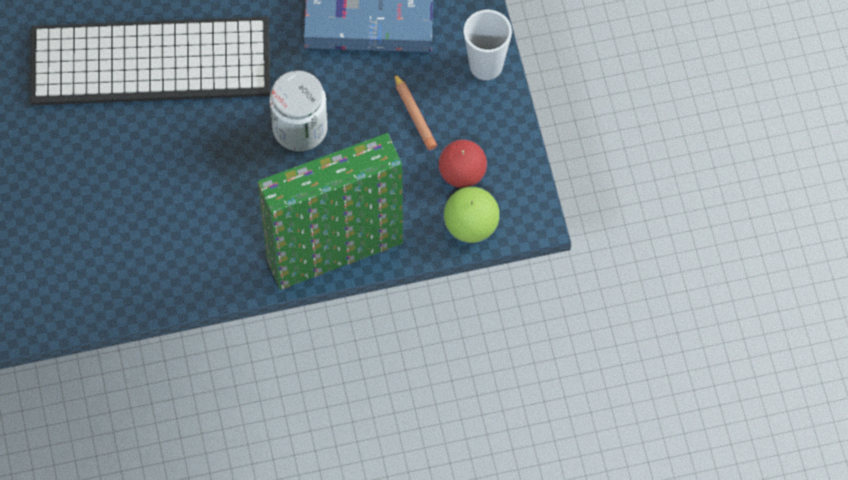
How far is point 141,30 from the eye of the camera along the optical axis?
171.00 inches

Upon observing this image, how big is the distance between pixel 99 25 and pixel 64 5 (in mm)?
72

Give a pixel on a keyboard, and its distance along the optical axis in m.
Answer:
(150,61), 4.325 m

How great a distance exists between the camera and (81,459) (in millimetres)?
4720

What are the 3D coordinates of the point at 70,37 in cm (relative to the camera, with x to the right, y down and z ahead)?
(-53.1, -30.4, 433.8)

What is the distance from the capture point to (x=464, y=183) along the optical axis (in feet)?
13.833

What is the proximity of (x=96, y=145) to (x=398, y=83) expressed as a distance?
0.459m

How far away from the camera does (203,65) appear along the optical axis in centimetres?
431.9

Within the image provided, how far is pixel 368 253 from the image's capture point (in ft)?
13.777

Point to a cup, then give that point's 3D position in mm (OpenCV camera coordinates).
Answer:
(487, 43), at (95, -294, 4325)

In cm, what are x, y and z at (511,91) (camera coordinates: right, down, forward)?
(13.1, -22.2, 432.1)

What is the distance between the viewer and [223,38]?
4338 millimetres

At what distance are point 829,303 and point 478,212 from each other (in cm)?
91.6

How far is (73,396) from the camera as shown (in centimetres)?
476.5

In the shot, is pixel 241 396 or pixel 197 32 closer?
pixel 197 32

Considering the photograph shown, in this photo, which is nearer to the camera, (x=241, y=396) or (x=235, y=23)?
(x=235, y=23)

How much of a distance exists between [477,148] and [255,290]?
38.5cm

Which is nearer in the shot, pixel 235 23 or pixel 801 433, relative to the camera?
pixel 235 23

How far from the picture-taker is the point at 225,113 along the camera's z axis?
169.51 inches
